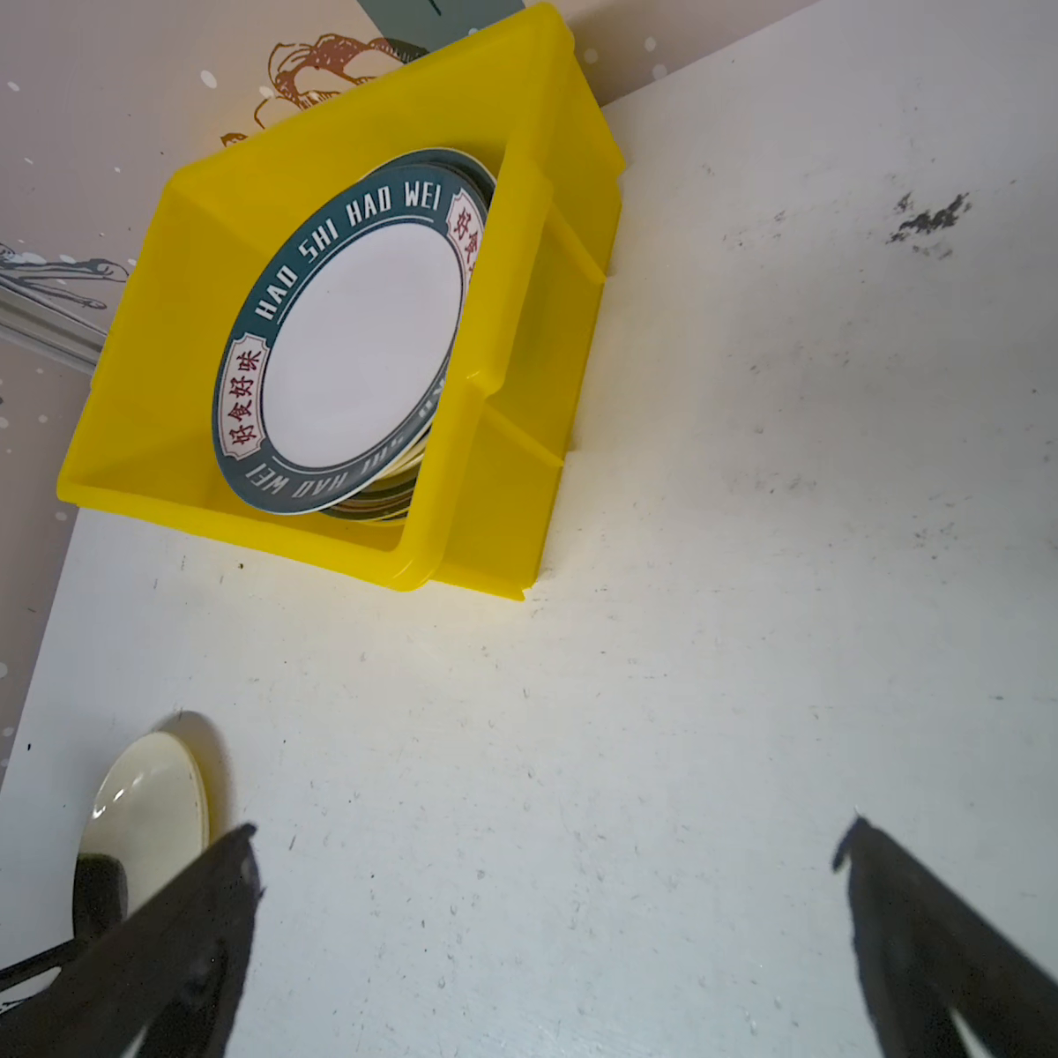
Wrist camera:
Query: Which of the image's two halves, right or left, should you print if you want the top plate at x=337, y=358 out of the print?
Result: right
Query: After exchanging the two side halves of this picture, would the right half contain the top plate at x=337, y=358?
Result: yes
